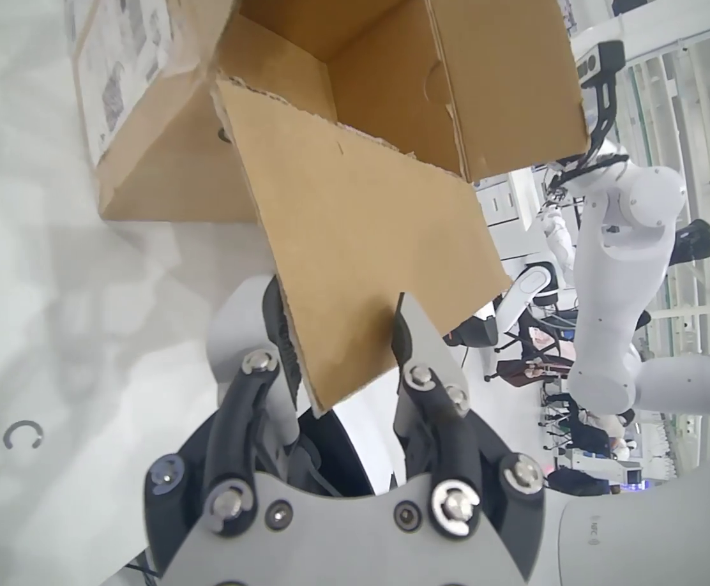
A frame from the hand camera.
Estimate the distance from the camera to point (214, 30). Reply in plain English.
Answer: From the look of it, point (214, 30) is 9.9 centimeters from the camera.
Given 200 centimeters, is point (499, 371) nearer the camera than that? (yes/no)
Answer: no
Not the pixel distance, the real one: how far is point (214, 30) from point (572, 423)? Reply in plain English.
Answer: Point (572, 423) lies at a distance from point (214, 30) of about 497.8 centimeters.
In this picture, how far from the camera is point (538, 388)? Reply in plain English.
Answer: The z-distance from the camera to point (538, 388) is 406.6 centimeters.
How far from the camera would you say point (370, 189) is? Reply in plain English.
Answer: In camera coordinates, point (370, 189) has a depth of 17.4 centimeters.
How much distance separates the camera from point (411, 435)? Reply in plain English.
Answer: From where the picture was taken, point (411, 435) is about 8.6 centimeters away.
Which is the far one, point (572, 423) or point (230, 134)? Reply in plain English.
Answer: Looking at point (572, 423) and point (230, 134), the one further back is point (572, 423).
